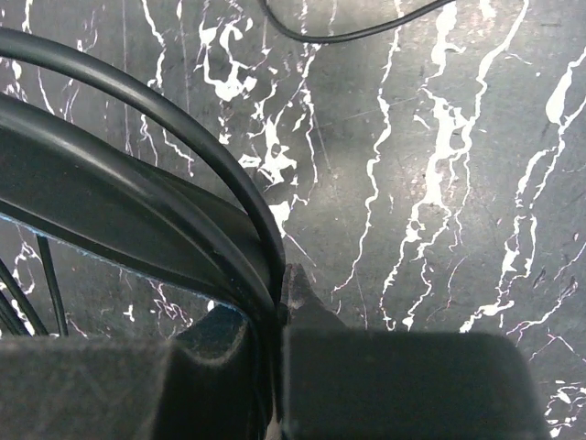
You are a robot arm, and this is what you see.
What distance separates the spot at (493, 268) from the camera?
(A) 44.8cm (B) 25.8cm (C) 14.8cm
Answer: (B) 25.8cm
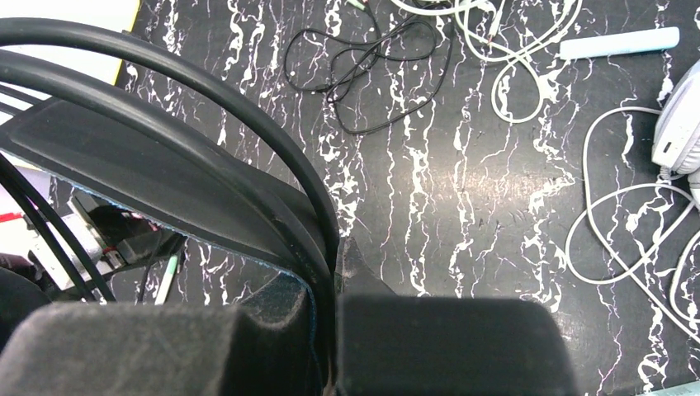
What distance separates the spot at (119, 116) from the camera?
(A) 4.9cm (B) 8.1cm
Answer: (B) 8.1cm
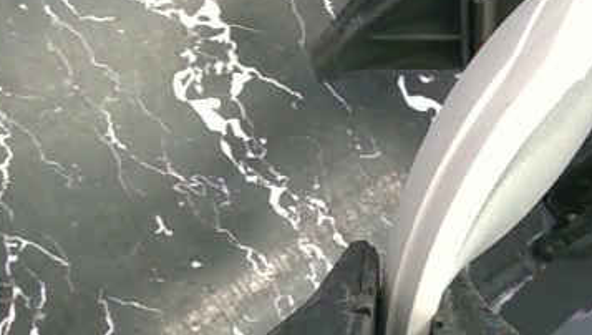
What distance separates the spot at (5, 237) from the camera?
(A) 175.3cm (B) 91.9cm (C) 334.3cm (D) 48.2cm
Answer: (D) 48.2cm
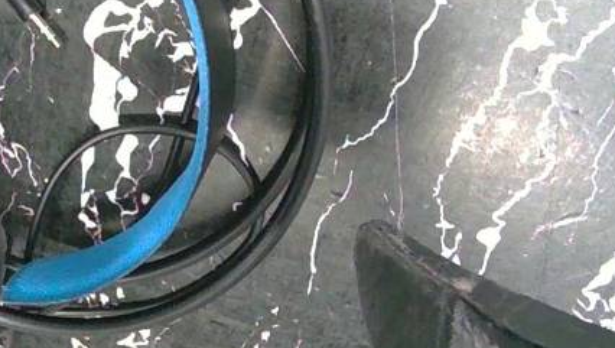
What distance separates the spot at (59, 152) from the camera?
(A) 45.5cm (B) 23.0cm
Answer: (B) 23.0cm
